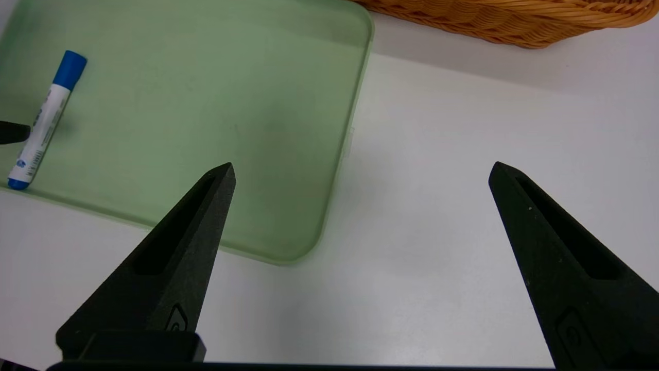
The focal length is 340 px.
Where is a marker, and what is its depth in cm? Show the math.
Pixel: (41, 124)
Opposite edges: (15, 189), (77, 54)
Apparent size = √((77 - 15)² + (189 - 54)²) = 149 px
Physical size ≈ 14.6 cm
Distance from the camera = focal length × physical size / apparent size = 340 × 14.6 / 149 = 33.3 cm
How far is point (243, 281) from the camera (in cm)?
29.9
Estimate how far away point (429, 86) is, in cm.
33.2
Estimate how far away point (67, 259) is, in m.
0.310
